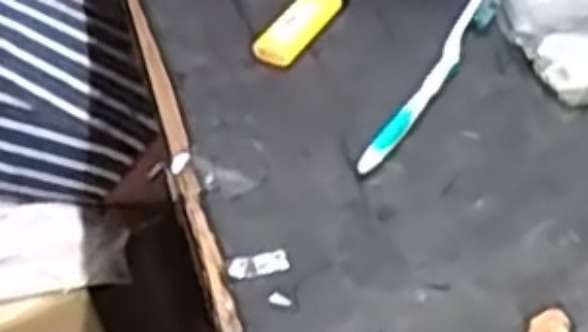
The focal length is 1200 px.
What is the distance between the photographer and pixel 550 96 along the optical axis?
659mm

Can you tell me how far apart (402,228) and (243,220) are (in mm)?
77

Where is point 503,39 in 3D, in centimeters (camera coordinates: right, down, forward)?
(12.2, -7.4, 69.6)

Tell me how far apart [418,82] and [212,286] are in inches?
7.07

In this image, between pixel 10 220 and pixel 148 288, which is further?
pixel 148 288

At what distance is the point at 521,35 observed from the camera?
0.699 meters

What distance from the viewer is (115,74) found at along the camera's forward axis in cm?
82.2

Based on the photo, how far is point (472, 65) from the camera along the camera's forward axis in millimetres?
680

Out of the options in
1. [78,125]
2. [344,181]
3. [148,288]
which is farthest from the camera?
[148,288]

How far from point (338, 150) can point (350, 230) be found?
0.179ft

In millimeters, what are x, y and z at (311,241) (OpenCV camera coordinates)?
(8, 36, 572)

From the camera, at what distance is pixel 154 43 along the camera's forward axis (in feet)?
2.260

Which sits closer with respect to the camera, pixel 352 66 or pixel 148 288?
pixel 352 66

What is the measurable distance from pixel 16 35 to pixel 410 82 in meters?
0.291

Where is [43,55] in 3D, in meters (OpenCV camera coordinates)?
(-0.166, -0.073, 0.828)

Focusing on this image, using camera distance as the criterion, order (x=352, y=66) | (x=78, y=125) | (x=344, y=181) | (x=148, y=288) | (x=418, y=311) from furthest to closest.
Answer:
(x=148, y=288), (x=78, y=125), (x=352, y=66), (x=344, y=181), (x=418, y=311)

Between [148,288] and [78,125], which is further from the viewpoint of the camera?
[148,288]

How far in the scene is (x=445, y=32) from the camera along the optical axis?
0.693 metres

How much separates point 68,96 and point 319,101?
230 mm

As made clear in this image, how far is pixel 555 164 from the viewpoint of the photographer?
0.625 meters

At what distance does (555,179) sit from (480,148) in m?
0.044

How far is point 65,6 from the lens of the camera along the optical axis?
33.25 inches

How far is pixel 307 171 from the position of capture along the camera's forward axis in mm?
611
